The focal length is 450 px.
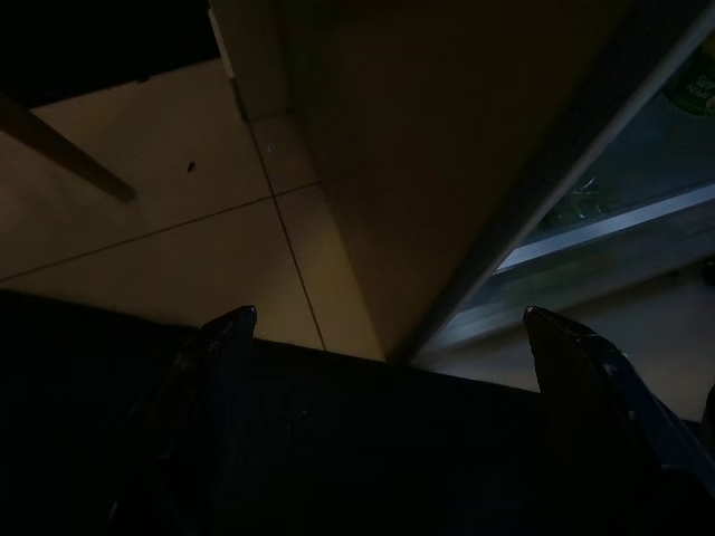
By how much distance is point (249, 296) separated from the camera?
0.738 metres

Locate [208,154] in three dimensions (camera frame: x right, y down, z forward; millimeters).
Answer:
(-290, -216, 843)

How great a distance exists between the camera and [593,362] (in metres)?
0.079

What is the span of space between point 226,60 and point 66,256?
44.1cm

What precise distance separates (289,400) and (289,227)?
11.98 inches

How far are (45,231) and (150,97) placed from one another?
32.7 centimetres

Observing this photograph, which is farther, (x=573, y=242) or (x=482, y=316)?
(x=482, y=316)

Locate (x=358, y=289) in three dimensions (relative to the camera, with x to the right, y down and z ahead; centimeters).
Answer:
(-0.6, 3.4, 73.1)

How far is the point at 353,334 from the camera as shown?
69.3 cm

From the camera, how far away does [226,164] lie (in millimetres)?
836

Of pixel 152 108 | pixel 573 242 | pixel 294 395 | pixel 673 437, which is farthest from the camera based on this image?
pixel 152 108

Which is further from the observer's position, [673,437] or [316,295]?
[316,295]

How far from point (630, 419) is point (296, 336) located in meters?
0.646

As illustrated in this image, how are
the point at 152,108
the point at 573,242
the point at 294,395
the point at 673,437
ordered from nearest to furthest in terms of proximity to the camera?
1. the point at 673,437
2. the point at 573,242
3. the point at 294,395
4. the point at 152,108

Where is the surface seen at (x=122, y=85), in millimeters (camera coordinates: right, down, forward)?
(-493, -377, 911)

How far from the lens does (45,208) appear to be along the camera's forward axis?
82.1 cm

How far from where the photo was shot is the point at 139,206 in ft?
2.657

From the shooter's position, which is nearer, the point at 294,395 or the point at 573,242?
the point at 573,242

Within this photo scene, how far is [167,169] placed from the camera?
83.4cm

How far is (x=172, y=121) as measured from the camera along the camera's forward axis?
0.870m

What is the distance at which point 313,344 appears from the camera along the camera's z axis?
2.255ft

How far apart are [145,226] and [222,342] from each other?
80.4 centimetres
